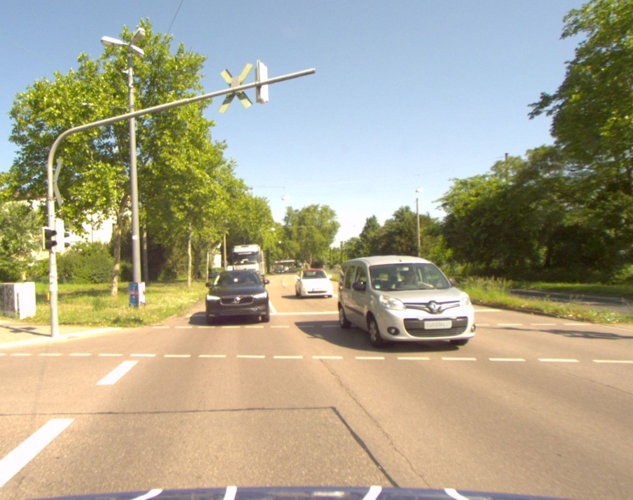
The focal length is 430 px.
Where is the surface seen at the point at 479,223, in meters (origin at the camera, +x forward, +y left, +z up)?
(36.32, -11.85, 1.93)

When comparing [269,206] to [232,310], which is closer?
[232,310]

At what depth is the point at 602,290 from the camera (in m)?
23.6

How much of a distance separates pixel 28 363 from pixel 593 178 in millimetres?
29967

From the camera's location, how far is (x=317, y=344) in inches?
379

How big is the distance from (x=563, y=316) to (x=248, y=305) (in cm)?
836

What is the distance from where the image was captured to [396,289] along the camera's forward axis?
34.7 feet

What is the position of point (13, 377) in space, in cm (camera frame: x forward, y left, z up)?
(643, 529, -221)

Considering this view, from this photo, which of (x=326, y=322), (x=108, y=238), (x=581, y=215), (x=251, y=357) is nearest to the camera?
(x=251, y=357)

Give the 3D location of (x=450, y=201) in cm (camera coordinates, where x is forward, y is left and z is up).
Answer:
(3668, -993, 369)

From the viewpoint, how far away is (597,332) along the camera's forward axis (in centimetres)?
1079

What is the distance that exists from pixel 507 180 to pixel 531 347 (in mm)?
31042

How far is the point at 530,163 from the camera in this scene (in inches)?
1202

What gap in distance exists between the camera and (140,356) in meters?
8.25

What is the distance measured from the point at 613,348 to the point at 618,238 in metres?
21.4

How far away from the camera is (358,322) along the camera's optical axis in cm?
945

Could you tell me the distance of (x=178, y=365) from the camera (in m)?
7.38

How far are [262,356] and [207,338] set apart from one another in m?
2.87

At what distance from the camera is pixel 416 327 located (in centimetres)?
850

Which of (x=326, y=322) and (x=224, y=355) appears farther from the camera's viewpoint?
(x=326, y=322)

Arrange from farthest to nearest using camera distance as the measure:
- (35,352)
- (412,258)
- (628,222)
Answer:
(412,258) > (628,222) > (35,352)

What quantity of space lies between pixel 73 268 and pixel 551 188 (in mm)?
41799

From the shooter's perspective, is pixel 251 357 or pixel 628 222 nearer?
pixel 251 357
